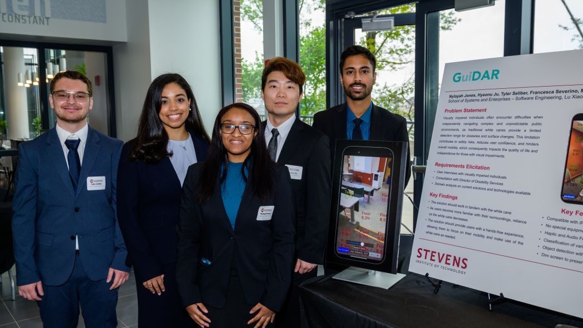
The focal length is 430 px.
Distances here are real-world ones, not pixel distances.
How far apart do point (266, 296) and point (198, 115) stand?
102 cm

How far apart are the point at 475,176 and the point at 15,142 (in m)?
6.44

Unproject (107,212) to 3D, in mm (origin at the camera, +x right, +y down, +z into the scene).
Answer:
(-872, 230, 2049)

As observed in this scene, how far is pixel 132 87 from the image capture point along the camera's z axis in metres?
6.02

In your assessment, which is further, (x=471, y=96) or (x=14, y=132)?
(x=14, y=132)

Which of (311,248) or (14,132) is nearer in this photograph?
(311,248)

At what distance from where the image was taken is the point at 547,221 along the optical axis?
4.18 ft

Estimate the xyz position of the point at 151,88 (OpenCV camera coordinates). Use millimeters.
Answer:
(-637, -344, 1966)

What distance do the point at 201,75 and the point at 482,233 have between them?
4960 mm

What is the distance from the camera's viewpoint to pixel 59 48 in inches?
243

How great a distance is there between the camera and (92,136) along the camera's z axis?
207 centimetres

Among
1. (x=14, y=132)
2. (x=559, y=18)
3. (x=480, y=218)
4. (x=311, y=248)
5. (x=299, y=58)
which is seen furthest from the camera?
(x=14, y=132)

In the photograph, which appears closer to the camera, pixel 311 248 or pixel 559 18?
pixel 311 248

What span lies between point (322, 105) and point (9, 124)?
14.9 ft

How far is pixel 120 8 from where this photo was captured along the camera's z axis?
19.7 ft

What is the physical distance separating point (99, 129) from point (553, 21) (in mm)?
6344

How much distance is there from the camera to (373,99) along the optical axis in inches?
169

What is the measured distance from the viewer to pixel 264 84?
6.95 feet

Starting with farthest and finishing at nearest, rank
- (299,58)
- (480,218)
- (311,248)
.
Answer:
(299,58)
(311,248)
(480,218)

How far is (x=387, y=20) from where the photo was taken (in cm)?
352

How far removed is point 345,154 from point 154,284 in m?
0.99

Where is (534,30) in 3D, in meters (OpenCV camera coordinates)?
(1.59, -0.87, 2.81)

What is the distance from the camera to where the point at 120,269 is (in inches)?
80.4
